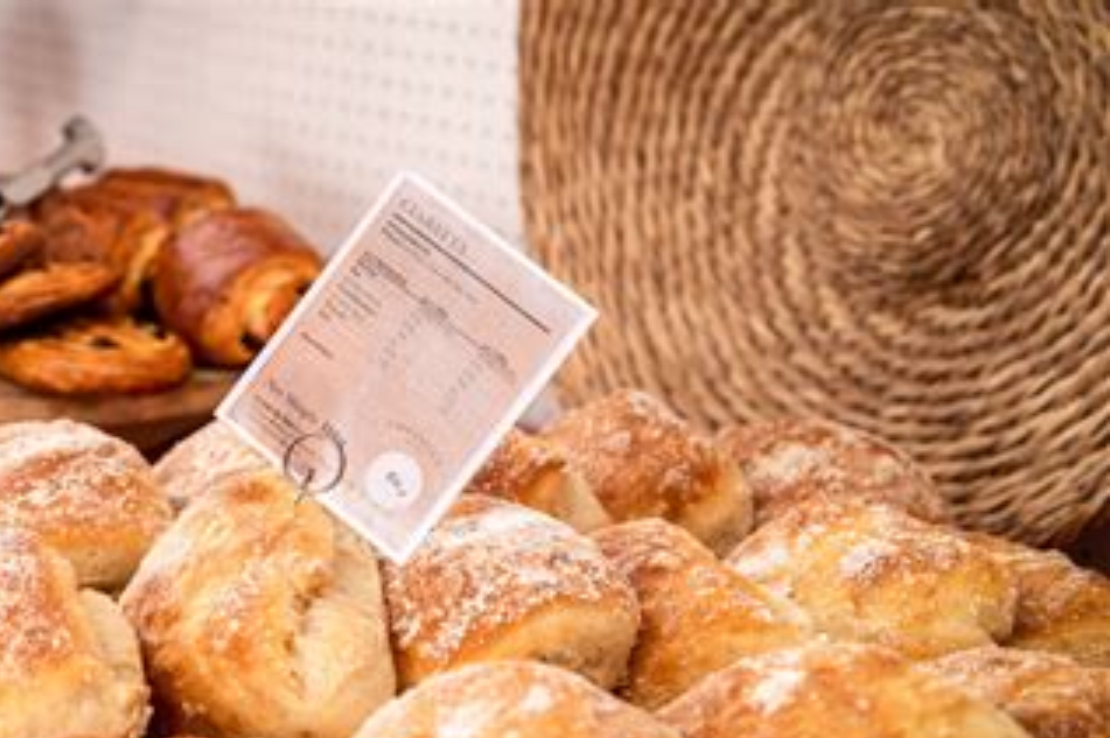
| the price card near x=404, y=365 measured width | 8.2cm |
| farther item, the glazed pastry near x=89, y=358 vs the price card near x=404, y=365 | the glazed pastry |
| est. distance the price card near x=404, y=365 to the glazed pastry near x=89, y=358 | 32.9cm |
